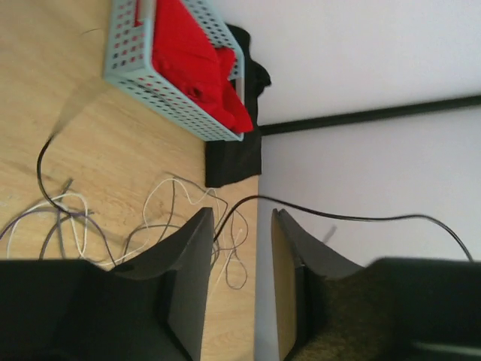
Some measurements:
- Tell me whether the light-blue basket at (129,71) sits left of the fingers. Reply YES or NO.
- YES
- how far forward along the gripper's axis is the light-blue basket relative to the finger tips
- 24.8 centimeters
